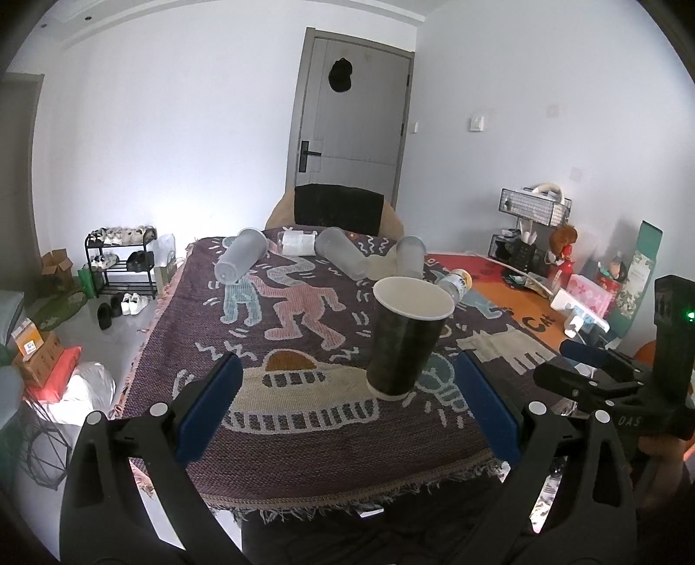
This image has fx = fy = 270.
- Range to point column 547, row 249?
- Approximately 76.1 cm
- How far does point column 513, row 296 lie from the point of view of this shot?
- Approximately 64.7 cm
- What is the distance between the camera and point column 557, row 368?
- Approximately 13.6 cm
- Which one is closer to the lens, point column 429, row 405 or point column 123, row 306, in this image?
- Point column 429, row 405
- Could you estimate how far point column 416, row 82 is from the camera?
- Approximately 164.1 cm
